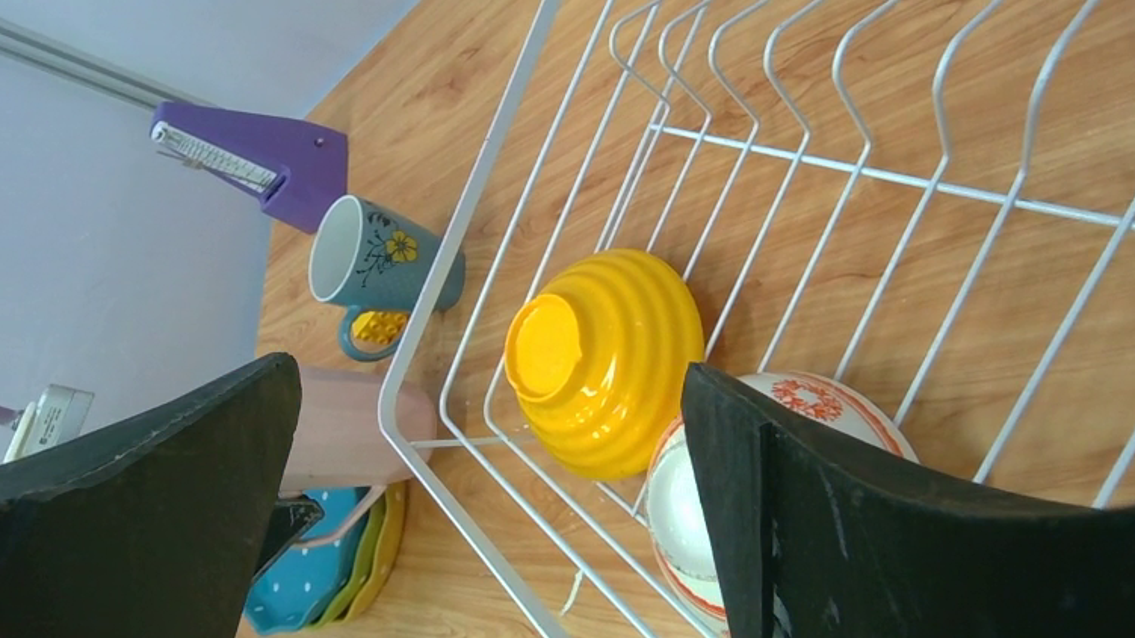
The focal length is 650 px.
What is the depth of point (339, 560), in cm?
47.3
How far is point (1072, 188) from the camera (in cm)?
24.2
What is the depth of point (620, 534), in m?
0.357
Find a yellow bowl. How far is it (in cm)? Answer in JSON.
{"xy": [606, 333], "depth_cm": 30.9}
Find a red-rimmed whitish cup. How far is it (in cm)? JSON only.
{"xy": [819, 398], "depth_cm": 24.1}
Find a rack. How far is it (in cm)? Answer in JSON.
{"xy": [895, 115], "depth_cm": 29.8}
